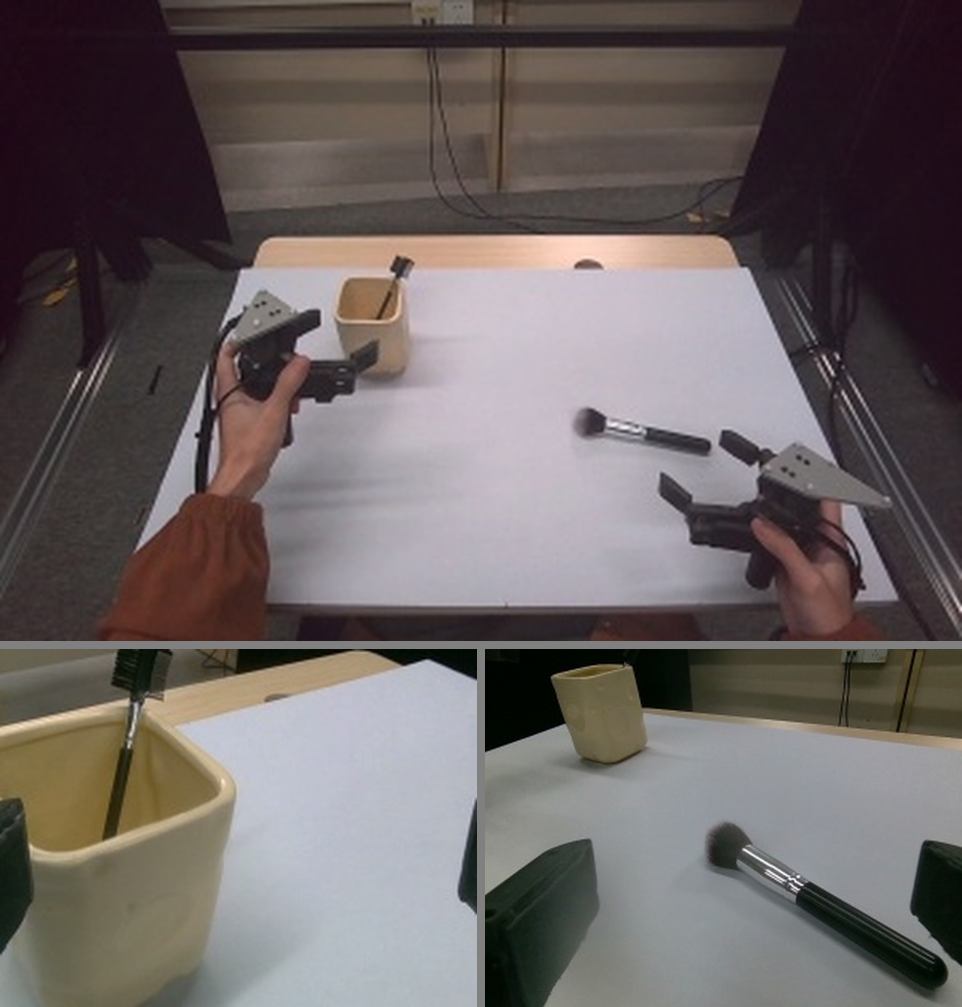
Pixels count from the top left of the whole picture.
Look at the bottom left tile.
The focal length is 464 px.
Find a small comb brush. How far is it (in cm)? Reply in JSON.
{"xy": [132, 722], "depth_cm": 20.3}
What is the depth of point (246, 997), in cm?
21.9
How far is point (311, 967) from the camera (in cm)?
23.6
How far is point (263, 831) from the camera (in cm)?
31.6
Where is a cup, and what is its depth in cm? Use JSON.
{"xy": [103, 875], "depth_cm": 14.1}
